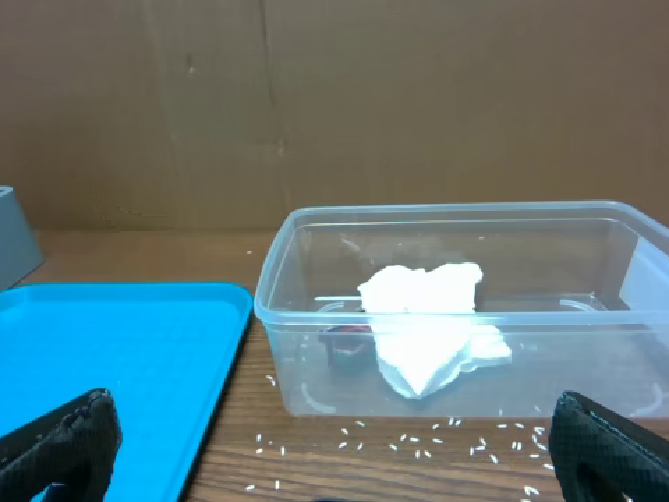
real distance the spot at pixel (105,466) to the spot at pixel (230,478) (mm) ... 230
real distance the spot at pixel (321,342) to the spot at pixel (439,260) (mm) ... 206
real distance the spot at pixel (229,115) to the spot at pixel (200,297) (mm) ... 250
